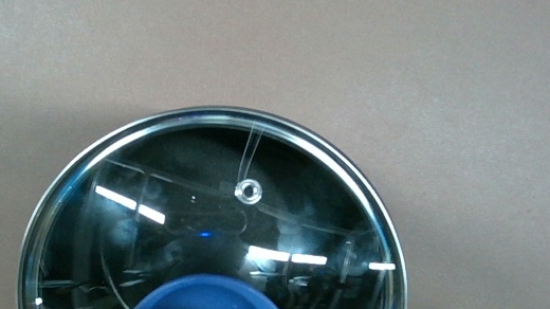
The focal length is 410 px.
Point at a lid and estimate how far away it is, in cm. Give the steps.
Location: (195, 197)
Opposite edges: (19, 278), (404, 275)
Apparent size = sqrt((404 - 19)^2 + (278 - 275)^2) = 385 px
Actual size ≈ 16.7 cm
Distance from the camera = focal length * actual size / apparent size = 410 * 16.7 / 385 = 17.8 cm
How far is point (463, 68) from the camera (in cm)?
24.5
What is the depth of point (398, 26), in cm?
24.2
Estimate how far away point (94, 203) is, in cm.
18.8
